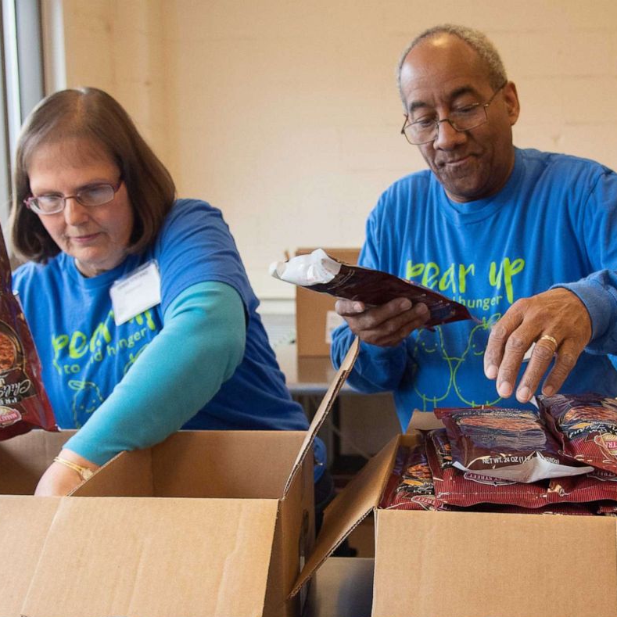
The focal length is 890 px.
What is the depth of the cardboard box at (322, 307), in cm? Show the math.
Endpoints: (335, 247), (301, 358)
Real size ≈ 41.3 cm
Size in the image = √((335 − 301)² + (358 − 247)²) = 116 px
Depth = focal length × real size ÷ size in the image = 890 × 41.3 ÷ 116 = 316.9 cm
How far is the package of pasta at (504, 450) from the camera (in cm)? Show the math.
Endpoints: (454, 467), (593, 468)
Real size ≈ 16.8 cm
Size in the image = √((593 − 454)² + (468 − 467)²) = 139 px
Depth = focal length × real size ÷ size in the image = 890 × 16.8 ÷ 139 = 107.6 cm
